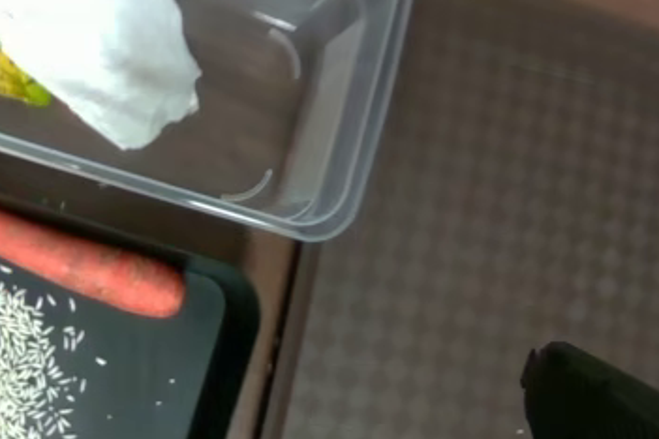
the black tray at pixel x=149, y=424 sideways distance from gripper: Left 0.045m
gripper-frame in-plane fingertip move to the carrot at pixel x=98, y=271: Left 0.066m; down 0.100m
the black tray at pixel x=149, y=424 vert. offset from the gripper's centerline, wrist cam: Down 0.182m
